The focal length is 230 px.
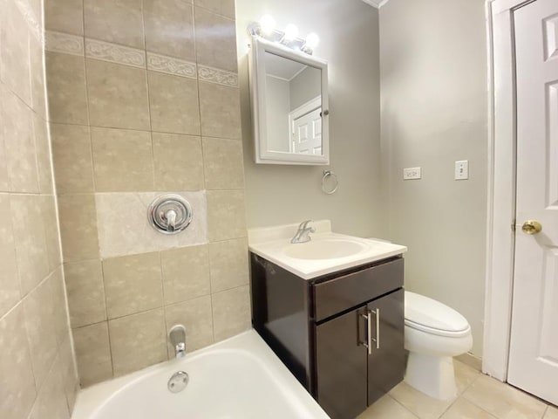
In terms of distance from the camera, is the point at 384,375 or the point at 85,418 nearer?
the point at 85,418

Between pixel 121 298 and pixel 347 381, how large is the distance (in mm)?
995

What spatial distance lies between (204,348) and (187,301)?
0.84 feet

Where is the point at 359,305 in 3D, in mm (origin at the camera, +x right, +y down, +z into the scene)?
(343, 406, 972)

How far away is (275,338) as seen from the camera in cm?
111

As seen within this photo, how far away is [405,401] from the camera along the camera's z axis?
3.92 ft

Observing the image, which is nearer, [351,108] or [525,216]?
[525,216]

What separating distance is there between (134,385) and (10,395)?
0.58 metres

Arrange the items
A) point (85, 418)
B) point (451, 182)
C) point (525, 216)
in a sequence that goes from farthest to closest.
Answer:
point (451, 182)
point (525, 216)
point (85, 418)

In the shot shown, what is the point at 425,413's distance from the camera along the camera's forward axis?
44.4 inches

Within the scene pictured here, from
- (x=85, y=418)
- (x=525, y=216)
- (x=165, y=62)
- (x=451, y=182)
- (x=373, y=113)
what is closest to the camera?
(x=85, y=418)

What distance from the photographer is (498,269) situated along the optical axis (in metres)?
1.25

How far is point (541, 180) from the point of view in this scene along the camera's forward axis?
3.58ft

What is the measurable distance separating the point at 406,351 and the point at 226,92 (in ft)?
5.51

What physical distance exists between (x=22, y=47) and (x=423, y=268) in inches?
84.7

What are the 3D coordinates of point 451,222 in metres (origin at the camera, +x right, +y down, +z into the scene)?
(1.09, 0.08, 1.45)

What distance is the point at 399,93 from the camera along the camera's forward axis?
1672 mm

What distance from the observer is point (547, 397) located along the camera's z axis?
1.14 m

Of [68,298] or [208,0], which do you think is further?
[208,0]

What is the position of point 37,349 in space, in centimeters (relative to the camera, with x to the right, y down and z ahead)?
(-61, 35, 58)

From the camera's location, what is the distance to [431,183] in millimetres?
1526

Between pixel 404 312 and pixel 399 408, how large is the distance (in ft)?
1.51

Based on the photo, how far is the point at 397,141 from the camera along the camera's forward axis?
1.72 metres
